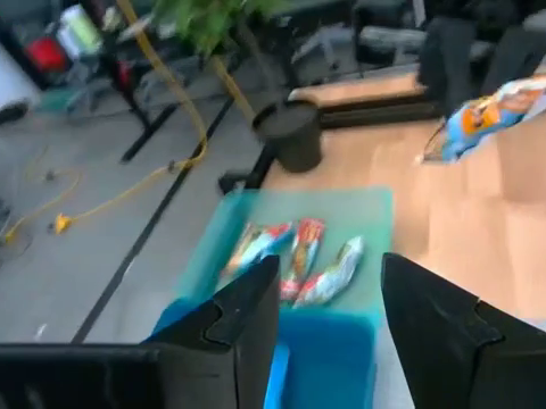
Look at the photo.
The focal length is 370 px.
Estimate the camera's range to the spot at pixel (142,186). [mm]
about 2658 mm
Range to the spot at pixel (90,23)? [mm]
about 2355 mm
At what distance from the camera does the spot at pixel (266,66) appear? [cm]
about 57.7 cm
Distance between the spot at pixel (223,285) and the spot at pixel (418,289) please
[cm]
about 45.5 cm
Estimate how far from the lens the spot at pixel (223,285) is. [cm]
about 51.5 cm
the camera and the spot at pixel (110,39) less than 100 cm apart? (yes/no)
no
